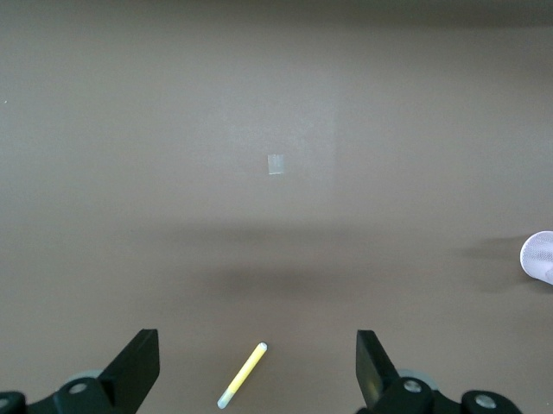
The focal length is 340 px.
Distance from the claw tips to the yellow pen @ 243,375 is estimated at 44.2 cm.
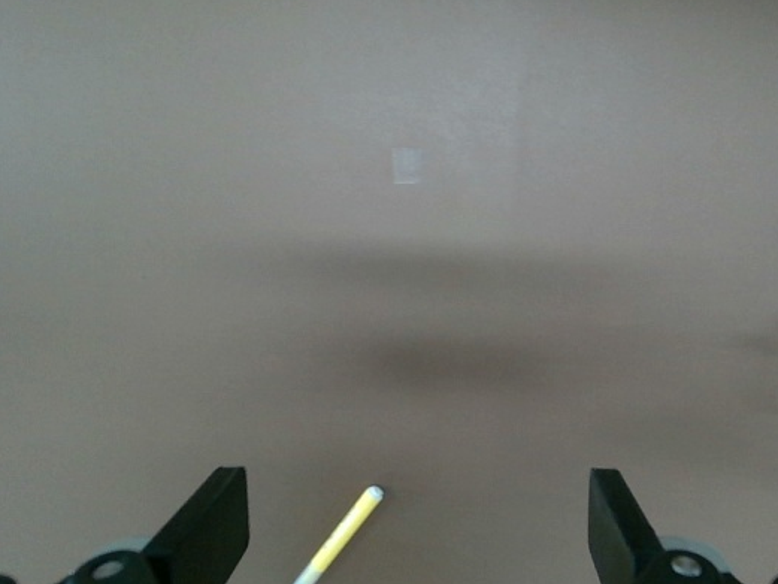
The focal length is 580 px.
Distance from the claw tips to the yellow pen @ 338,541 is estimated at 43.0 cm.
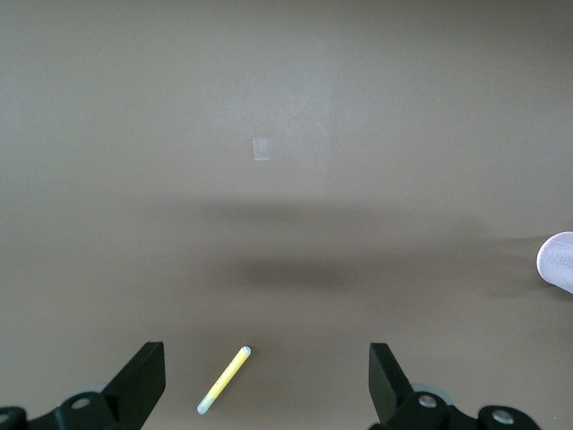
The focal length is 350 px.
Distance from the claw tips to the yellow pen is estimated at 41.5 cm.
